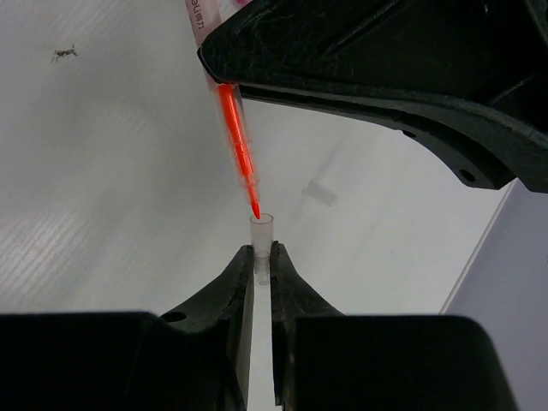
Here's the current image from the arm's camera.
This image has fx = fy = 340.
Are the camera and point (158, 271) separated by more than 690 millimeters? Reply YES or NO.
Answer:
NO.
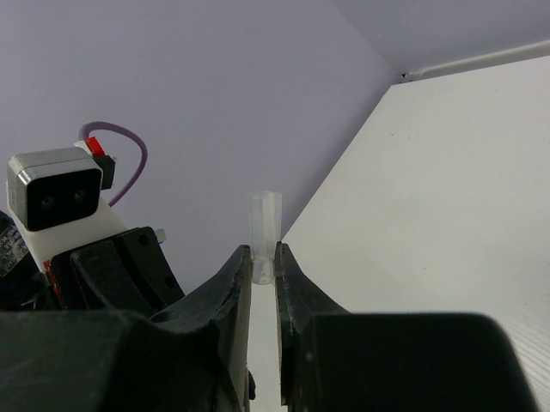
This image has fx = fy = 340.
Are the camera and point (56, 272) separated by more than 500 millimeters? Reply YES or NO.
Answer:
NO.
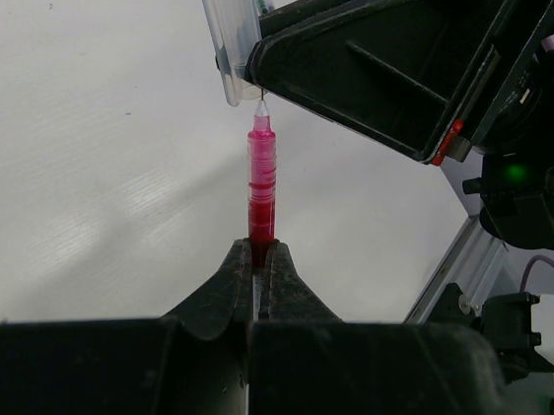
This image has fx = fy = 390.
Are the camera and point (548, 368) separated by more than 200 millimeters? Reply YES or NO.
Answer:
YES.
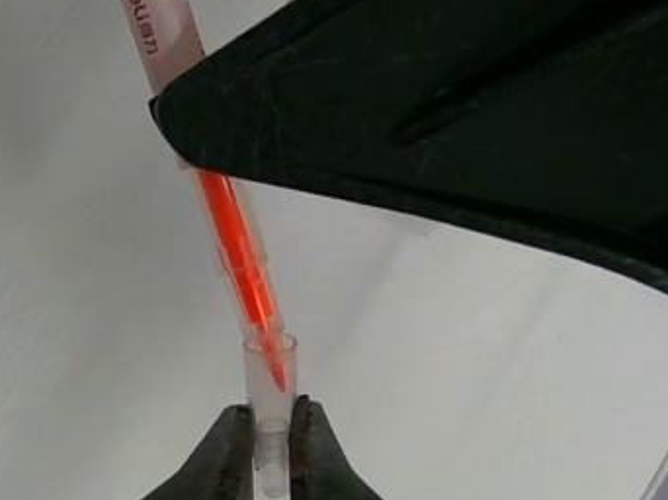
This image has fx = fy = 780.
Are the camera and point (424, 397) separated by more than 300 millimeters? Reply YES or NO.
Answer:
YES.
